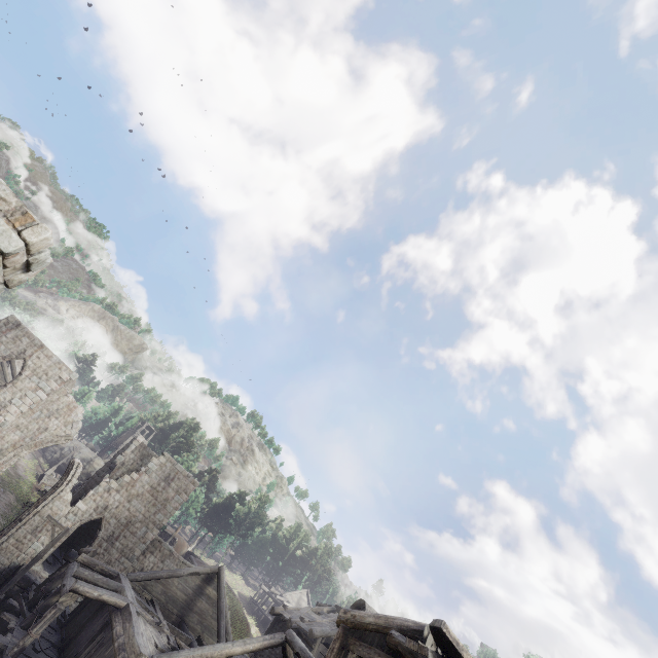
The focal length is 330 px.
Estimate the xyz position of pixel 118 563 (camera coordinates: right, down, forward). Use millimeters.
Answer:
(-15337, 17138, 24000)

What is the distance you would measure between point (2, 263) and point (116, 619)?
16142 mm

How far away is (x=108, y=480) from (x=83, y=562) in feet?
26.5

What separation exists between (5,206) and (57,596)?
18808 millimetres

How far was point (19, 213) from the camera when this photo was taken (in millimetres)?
5613

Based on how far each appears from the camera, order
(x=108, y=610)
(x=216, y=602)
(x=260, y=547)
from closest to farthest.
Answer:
(x=108, y=610), (x=216, y=602), (x=260, y=547)

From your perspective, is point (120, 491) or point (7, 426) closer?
point (7, 426)

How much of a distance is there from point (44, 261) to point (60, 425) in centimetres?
2349

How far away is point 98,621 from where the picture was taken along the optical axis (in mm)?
15062

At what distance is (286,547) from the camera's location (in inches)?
2908

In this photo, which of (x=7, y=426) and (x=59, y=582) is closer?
(x=59, y=582)

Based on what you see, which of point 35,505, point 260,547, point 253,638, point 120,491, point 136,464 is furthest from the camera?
point 260,547

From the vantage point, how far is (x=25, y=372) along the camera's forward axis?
23.0 metres

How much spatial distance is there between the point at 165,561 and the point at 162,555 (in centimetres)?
52

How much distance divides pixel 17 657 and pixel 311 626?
59.2 feet

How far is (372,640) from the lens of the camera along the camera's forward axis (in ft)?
24.2

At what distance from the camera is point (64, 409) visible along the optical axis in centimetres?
2417

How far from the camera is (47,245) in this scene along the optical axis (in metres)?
6.06

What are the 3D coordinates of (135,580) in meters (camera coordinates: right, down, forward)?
(-10.97, 14.23, 18.62)

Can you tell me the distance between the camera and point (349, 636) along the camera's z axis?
7762 millimetres

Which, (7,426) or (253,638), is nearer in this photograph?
(253,638)

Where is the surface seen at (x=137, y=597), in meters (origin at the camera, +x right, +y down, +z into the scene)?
(-9.71, 13.61, 16.66)

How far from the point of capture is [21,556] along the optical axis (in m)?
21.1
